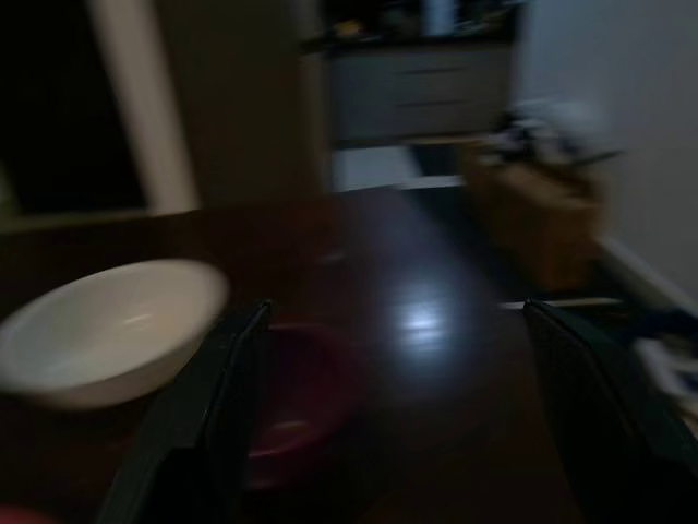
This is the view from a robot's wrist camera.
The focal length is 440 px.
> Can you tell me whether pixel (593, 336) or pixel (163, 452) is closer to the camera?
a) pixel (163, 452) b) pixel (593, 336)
a)
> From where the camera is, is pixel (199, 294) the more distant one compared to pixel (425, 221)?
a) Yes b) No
b)
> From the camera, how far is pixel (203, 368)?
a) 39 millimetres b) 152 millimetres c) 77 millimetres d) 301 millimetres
c)
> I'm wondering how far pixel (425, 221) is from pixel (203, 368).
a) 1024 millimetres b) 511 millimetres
b)
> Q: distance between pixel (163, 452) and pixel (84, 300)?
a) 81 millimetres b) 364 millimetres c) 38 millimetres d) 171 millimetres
b)
